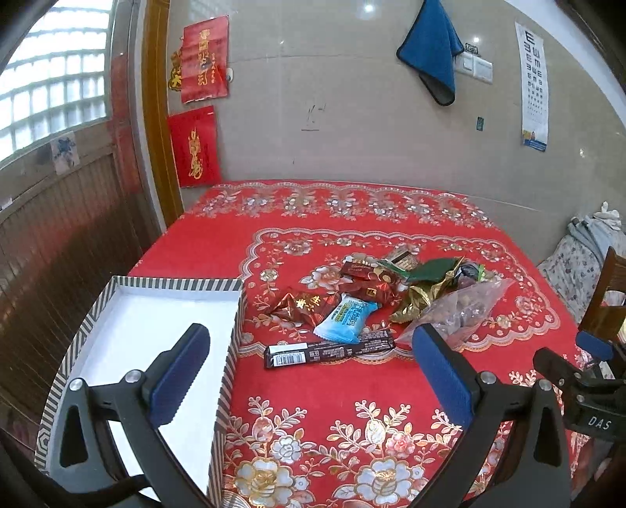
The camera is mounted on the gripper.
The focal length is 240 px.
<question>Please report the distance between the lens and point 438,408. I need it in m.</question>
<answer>0.18 meters.</answer>
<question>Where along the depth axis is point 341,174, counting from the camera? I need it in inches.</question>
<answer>27 inches.</answer>
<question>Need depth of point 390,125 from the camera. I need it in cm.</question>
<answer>60 centimeters.</answer>
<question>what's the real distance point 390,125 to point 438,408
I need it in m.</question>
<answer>0.69 meters.</answer>
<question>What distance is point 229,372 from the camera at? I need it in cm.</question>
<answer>20 centimeters.</answer>
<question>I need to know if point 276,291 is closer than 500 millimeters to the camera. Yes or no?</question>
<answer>Yes.</answer>
